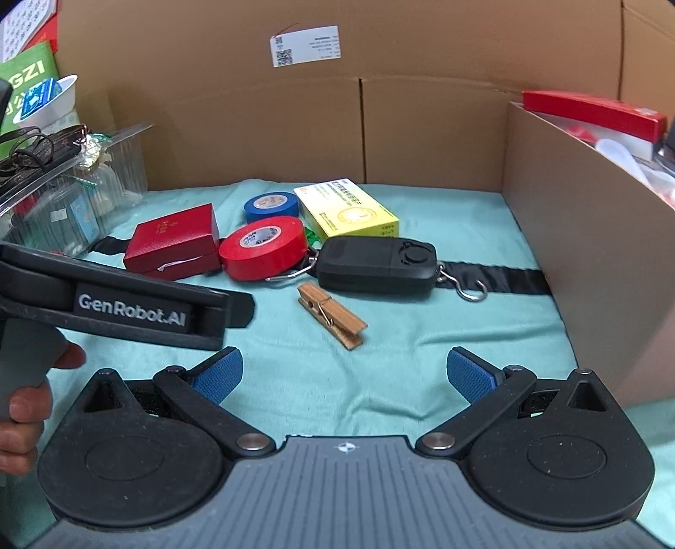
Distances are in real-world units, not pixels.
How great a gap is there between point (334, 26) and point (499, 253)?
0.964ft

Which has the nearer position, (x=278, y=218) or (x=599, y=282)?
(x=599, y=282)

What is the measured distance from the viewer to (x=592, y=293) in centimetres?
14.7

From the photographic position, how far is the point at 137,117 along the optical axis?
1.186 feet

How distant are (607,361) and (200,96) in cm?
49.0

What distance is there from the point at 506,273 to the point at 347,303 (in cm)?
13.4

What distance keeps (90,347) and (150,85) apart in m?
0.372

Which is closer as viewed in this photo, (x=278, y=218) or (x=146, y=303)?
(x=146, y=303)

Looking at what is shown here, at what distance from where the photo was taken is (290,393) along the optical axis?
0.160 meters

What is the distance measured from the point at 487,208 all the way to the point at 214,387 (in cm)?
32.7

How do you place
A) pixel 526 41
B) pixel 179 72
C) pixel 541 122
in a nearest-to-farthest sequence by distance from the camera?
pixel 541 122 → pixel 526 41 → pixel 179 72

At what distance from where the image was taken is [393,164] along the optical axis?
36.6 centimetres

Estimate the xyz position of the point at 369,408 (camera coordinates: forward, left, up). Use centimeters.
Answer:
(15.0, -1.1, -6.7)

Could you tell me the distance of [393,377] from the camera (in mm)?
165

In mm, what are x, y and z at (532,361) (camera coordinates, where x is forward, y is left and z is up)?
(165, -114, -52)

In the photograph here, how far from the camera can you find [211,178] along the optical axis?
0.415 m

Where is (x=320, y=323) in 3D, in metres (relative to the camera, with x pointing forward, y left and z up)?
(0.203, 0.017, -0.030)

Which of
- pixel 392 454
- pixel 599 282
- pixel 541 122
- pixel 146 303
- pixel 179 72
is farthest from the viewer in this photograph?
pixel 179 72

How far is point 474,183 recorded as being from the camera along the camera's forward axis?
14.14 inches

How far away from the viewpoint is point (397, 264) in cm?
21.5

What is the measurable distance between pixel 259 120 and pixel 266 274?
23.5cm

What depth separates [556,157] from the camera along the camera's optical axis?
186 millimetres

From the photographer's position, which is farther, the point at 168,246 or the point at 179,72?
the point at 179,72
